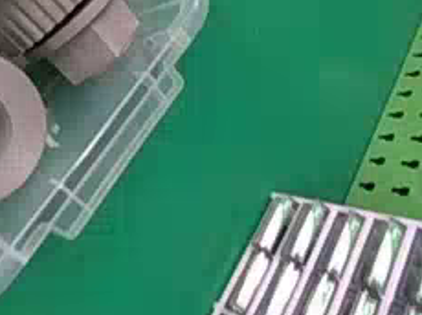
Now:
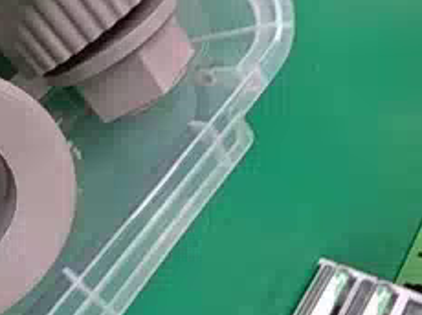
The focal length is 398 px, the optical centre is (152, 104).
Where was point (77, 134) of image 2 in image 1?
[53, 98]
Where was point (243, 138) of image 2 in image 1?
[176, 82]
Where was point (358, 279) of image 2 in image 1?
[301, 203]
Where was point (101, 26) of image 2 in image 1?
[64, 10]
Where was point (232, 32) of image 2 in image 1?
[164, 4]
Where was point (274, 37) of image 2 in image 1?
[193, 5]
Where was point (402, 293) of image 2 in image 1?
[333, 209]
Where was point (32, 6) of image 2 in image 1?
[11, 1]
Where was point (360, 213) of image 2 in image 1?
[305, 153]
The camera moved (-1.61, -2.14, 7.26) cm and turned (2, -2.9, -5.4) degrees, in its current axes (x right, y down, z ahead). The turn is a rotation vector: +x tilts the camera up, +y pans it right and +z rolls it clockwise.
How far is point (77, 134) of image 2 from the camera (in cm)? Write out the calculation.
Same point in image 1: (53, 98)
Lens distortion: small
Corrected for the turn = (53, 98) rotated by (-2, 2.9, 5.4) degrees = (74, 104)
Disparity in y = 104 - 134 = -30 px
Pixels from centre = 104 - 104 = 0 px
Depth = (focal length * move down - pixels from centre * move ahead) / disparity = (398 * (-2.14) - 0 * 7.26) / (-30) = (-851.72 - 0) / (-30) = -851.72 / (-30) = 28.4 cm
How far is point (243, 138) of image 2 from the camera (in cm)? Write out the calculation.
Same point in image 1: (176, 82)
Lens distortion: small
Corrected for the turn = (176, 82) rotated by (-2, 2.9, 5.4) degrees = (198, 99)
Disparity in x = 198 - 243 = -45 px
Pixels from centre = 198 - 152 = 46 px
Depth = (focal length * move right - pixels from centre * move ahead) / disparity = (398 * (-1.61) - 46 * 7.26) / (-45) = (-640.78 - 333.96) / (-45) = -974.74 / (-45) = 21.7 cm
